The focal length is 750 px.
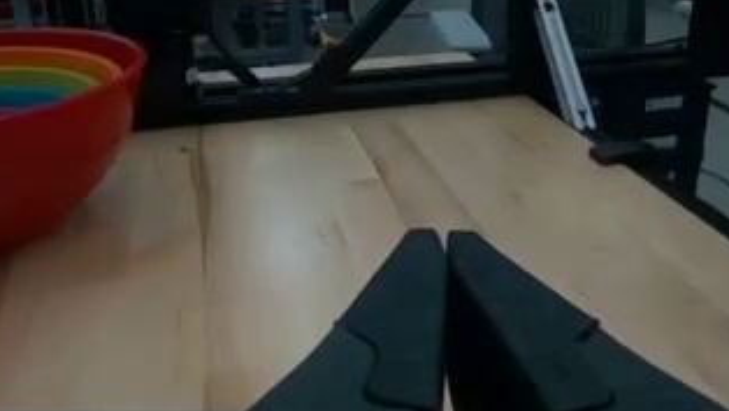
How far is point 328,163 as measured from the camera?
24.14 inches

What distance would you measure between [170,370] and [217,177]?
232 millimetres

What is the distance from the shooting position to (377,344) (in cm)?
7.2

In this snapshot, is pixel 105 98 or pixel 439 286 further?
pixel 105 98

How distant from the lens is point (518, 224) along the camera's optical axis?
50.9 centimetres

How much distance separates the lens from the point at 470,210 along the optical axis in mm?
529

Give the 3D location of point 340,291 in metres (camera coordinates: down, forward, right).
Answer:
(0.049, 0.441, -0.014)

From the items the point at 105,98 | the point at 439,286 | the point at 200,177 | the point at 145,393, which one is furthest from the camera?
the point at 200,177

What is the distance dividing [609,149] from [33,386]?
0.45m

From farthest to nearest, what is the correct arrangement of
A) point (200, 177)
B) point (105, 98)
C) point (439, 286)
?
point (200, 177) → point (105, 98) → point (439, 286)

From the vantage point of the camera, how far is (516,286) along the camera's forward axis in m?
0.09

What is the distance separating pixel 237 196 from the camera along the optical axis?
55.8 cm

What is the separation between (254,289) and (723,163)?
2.70 metres

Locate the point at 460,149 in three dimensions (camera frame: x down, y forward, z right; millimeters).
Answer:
(-48, 633, 82)

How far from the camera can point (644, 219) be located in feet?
1.68

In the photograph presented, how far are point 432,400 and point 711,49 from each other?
33.84 inches

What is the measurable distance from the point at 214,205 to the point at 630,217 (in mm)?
293

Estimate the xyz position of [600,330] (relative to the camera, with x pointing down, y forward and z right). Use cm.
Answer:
(1.2, 7.4, 2.3)

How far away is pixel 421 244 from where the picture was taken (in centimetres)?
10.0

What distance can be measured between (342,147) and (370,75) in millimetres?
130

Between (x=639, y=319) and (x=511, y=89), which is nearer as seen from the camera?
(x=639, y=319)

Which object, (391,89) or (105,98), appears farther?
(391,89)

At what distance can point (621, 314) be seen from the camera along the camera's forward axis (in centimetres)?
41.2
